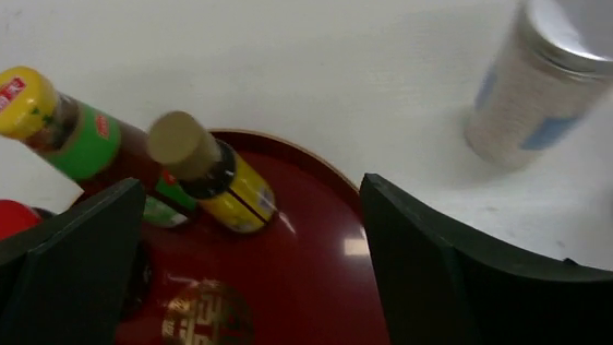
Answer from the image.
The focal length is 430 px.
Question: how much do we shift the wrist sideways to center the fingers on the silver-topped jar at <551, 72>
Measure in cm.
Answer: Just about 14.2 centimetres right.

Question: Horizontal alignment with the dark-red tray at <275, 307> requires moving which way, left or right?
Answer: Confirmed: right.

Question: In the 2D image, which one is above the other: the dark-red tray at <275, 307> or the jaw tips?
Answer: The jaw tips appear above the dark-red tray at <275, 307> in the 2D image.

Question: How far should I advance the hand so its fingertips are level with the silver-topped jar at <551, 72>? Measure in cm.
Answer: Still 7.0 centimetres.

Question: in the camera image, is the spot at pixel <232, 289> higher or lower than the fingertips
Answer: In the camera image, the spot at pixel <232, 289> appears lower than the fingertips.

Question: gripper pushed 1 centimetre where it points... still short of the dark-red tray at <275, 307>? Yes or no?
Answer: Yes.

